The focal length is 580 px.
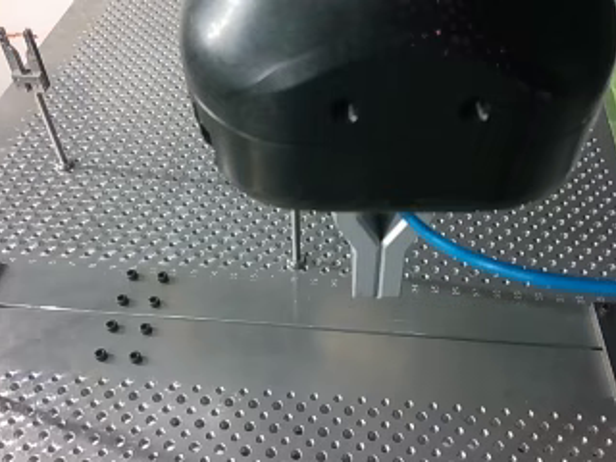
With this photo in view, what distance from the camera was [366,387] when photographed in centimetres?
49.6

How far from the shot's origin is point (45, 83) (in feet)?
2.002

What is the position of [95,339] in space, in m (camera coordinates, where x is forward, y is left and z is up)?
(0.531, 0.190, -0.097)

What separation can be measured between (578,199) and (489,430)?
31.7 centimetres

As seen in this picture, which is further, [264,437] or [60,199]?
[60,199]

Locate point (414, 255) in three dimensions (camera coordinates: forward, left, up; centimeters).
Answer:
(60.2, -11.1, -2.5)

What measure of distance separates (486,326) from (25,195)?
1.662 feet

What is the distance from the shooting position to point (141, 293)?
56.6cm

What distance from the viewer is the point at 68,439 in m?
0.467

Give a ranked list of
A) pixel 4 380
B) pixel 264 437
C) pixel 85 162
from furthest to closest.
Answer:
1. pixel 85 162
2. pixel 4 380
3. pixel 264 437

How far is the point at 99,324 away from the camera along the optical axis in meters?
0.542

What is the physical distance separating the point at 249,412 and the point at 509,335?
24.5cm

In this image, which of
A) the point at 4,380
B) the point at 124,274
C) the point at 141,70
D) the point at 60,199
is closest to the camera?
the point at 4,380

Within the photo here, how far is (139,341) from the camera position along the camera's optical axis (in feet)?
1.735

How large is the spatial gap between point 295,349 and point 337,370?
43mm

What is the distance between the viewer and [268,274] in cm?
58.3

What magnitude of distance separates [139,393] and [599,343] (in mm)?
410

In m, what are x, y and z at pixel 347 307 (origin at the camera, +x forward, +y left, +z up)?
(0.554, -0.038, -0.073)

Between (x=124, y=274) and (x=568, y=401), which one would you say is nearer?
(x=568, y=401)

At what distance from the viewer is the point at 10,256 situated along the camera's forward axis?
1.962ft

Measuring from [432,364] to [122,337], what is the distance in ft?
0.912

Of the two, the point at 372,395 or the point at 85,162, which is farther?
the point at 85,162

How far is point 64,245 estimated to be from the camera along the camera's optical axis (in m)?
0.609
